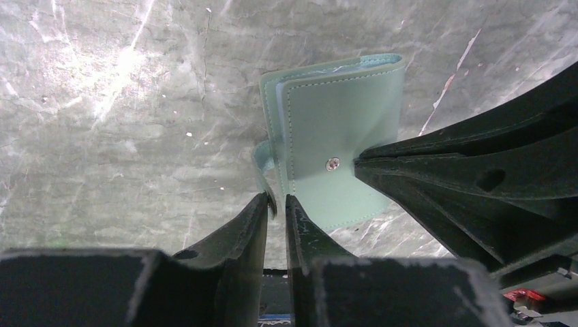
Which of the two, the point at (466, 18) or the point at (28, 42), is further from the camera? The point at (466, 18)
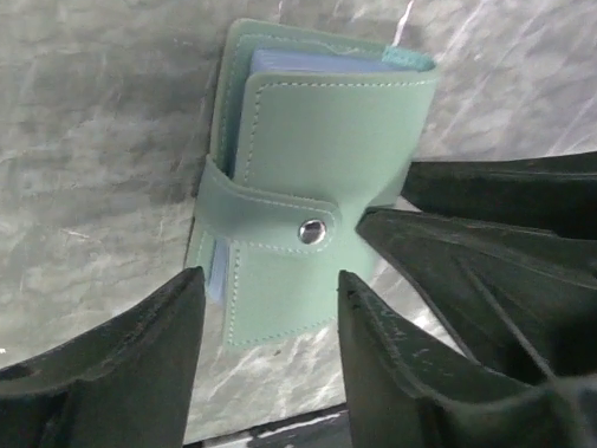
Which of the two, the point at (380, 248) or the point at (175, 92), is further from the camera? The point at (380, 248)
